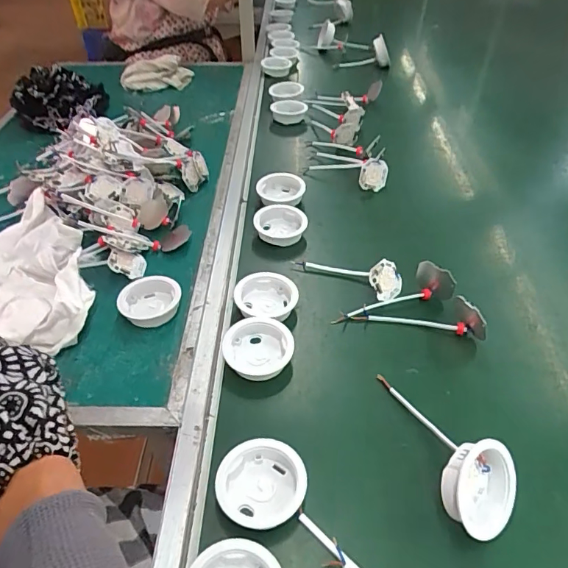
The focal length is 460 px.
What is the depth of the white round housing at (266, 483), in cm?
38.3
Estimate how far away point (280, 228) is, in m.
0.633
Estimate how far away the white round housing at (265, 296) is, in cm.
53.9
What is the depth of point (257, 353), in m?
0.474
